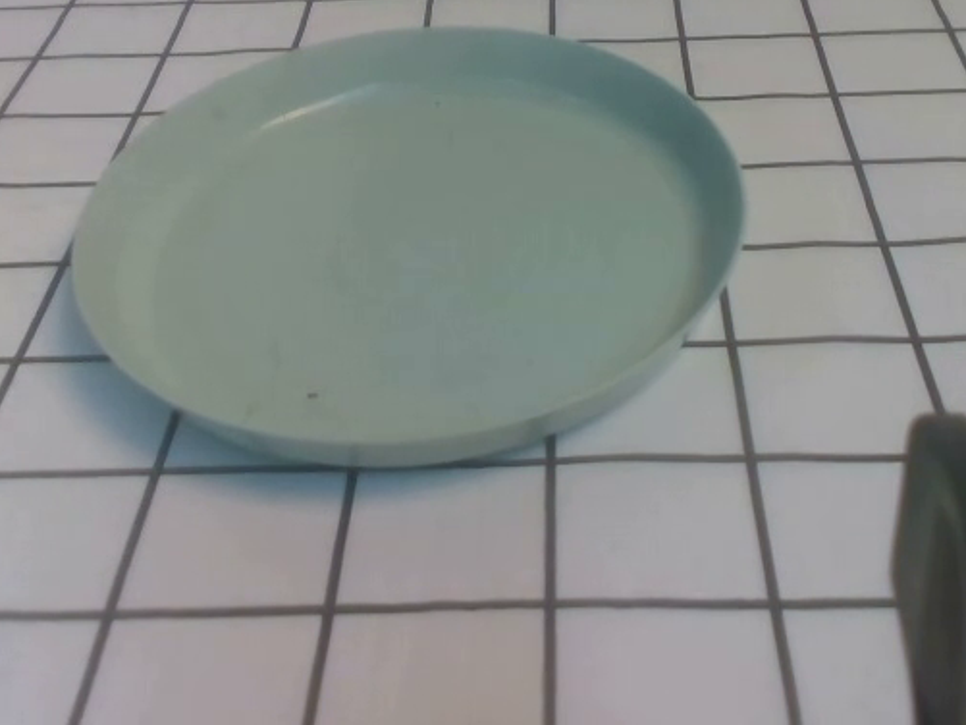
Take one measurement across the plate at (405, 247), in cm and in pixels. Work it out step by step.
Physical span ≈ 18.7 cm
Opposite edges: (74, 247), (737, 247)
Apparent span = 737 − 74 = 663 px
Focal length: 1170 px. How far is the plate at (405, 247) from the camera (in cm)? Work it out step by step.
Distance = focal length × physical span / apparent span = 1170 × 18.7 / 663 = 33.0 cm
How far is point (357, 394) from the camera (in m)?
0.306
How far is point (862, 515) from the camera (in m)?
0.273
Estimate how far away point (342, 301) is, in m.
0.334
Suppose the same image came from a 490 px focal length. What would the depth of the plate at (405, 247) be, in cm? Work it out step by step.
Distance = focal length × physical span / apparent span = 490 × 18.7 / 663 = 13.8 cm
